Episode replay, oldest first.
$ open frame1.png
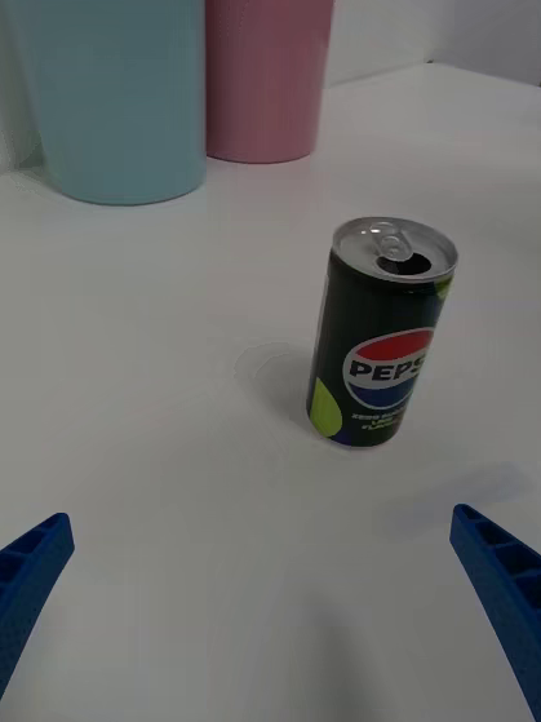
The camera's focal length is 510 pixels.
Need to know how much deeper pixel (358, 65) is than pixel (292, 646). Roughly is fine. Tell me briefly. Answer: Looks like 62cm.
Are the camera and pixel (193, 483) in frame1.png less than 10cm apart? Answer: No.
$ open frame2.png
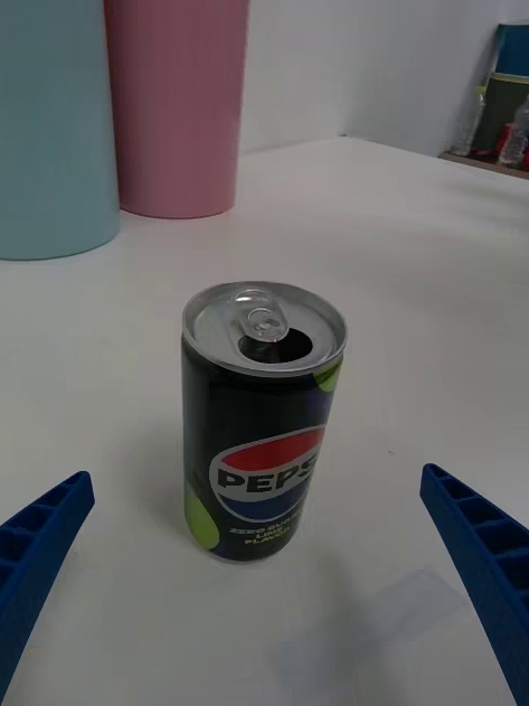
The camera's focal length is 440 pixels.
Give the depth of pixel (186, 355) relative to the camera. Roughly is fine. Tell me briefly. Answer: Somewhere near 13cm.
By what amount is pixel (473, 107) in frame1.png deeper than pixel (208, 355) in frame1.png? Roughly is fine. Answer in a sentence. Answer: Pixel (473, 107) in frame1.png is farther by 45cm.
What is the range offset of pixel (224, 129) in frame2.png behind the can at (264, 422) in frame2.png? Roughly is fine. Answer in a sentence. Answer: My estimate is 31cm.
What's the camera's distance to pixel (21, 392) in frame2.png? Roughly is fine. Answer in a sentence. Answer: I'd say 25cm.
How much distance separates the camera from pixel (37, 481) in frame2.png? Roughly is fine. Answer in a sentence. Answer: I'd say 20cm.
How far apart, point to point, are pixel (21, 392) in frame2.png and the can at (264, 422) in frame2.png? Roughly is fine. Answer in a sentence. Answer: I get 18cm.
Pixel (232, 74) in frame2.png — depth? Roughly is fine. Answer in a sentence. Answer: It's 42cm away.
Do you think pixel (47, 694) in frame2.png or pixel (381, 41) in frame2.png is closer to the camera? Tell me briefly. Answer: Pixel (47, 694) in frame2.png, it seems.
